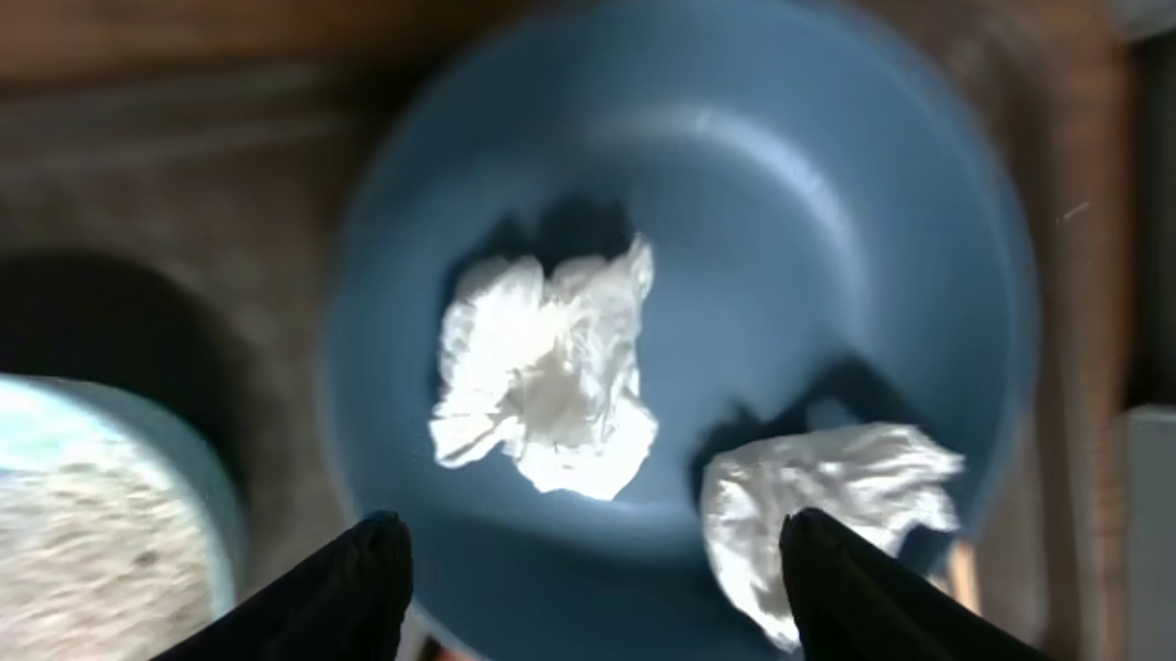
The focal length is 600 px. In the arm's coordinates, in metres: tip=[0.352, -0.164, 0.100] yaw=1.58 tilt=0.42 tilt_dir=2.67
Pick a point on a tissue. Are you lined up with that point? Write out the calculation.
Tissue: pixel (541, 377)
Spot straight below the gripper: (532, 425)
Error right in the image ≈ 0.002 m
Error up in the image ≈ 0.014 m
Image right, in the arm's axes = (cos(yaw), sin(yaw)) = (cos(1.58), sin(1.58)) = (-0.009, 1.000)
Image up, in the arm's axes = (-sin(yaw), cos(yaw)) = (-1.000, -0.009)
Move = error right * image right + error up * image up = 0.002 * (-0.009, 1.000) + 0.014 * (-1.000, -0.009) = (-0.014, 0.002) m
Goal = tip + move = (0.352, -0.164) + (-0.014, 0.002) = (0.338, -0.162) m
Distance to move = sqrt((-0.014)^2 + 0.002^2) = 0.014 m
Lined up (within 0.02 m)? 0.014 < 0.02, so yes
